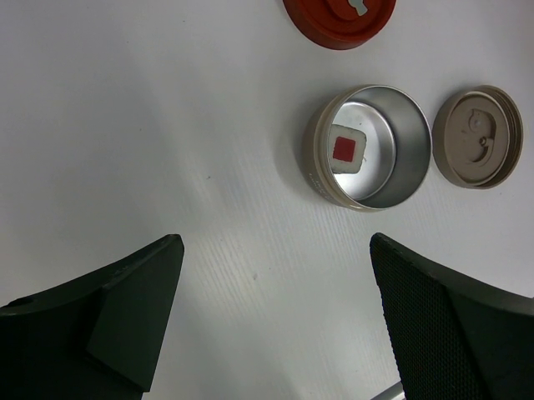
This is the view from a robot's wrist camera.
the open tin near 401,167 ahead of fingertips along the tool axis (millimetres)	165
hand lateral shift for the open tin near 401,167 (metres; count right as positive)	0.134
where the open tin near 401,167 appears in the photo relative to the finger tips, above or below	above
